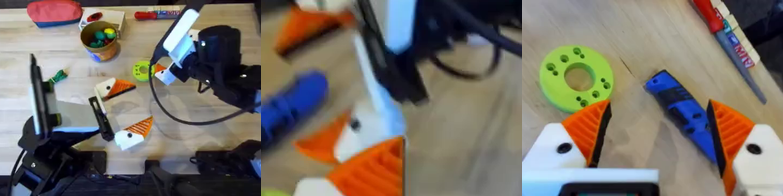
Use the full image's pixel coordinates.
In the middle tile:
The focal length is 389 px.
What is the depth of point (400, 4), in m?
0.273
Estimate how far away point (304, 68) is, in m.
0.668
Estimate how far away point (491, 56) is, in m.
0.785
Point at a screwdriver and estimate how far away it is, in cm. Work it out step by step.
Location: (274, 115)
Edge pixels: (261, 104), (286, 135)
Size in pixels = sqrt((286 - 261)**2 + (135 - 104)**2) = 40 px
Actual size ~ 4.8 cm
Depth = focal length * actual size / size in pixels = 389 * 4.8 / 40 = 46.7 cm
